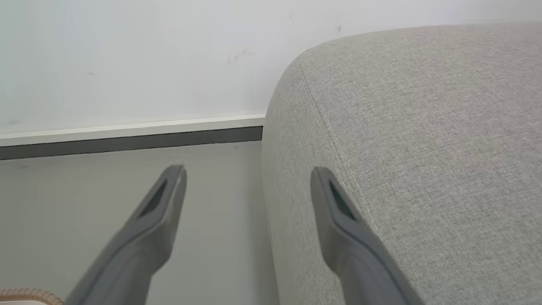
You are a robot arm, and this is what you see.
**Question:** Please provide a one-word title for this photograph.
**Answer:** Gripper

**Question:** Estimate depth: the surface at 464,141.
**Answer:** It's 20.7 cm away.

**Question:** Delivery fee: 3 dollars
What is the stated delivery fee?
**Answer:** 3 dollars

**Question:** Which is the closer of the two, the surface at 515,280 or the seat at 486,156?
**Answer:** The surface at 515,280, by the look of it.

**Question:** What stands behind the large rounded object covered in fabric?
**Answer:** A white wall

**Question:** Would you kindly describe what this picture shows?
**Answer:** Two gray gripper fingers extend into view before a large, rounded piece covered in light gray fabric, with a plain gray floor and a white wall beyond.

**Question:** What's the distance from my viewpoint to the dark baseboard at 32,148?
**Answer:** I'd say 66.7 cm.

